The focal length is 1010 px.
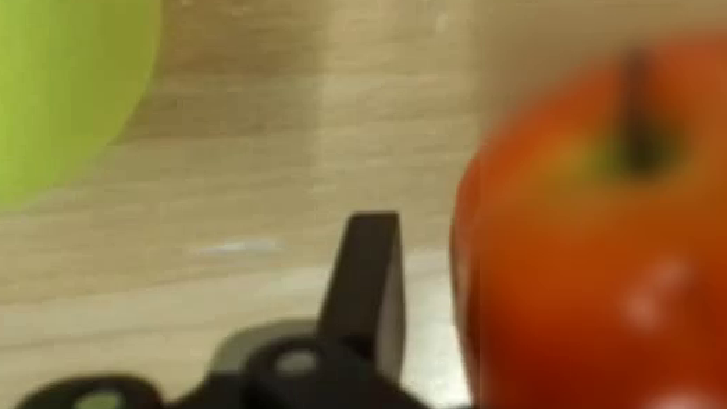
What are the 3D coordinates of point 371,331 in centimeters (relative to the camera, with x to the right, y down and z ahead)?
(0.1, 1.6, 12.8)

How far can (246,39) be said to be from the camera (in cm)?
18.5

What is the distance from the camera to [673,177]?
0.133 metres

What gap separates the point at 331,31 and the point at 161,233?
5.4cm

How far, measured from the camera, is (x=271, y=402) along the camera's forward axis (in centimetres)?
11.3

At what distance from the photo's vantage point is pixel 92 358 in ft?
0.729

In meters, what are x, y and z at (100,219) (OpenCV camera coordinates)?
(-0.049, 0.003, 0.206)

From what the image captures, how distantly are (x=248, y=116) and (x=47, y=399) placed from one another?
85mm

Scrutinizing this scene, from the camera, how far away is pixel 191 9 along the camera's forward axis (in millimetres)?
185

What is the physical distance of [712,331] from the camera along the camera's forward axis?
0.408 ft

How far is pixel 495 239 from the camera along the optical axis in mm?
143

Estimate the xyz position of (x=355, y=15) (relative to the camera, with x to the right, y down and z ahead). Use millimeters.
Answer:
(-1, -33, 180)

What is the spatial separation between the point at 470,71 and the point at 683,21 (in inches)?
1.52

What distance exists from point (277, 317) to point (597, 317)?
9.5 cm

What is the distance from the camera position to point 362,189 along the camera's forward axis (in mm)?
195

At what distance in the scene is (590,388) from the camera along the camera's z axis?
13.0 cm

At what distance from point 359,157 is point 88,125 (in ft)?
0.185
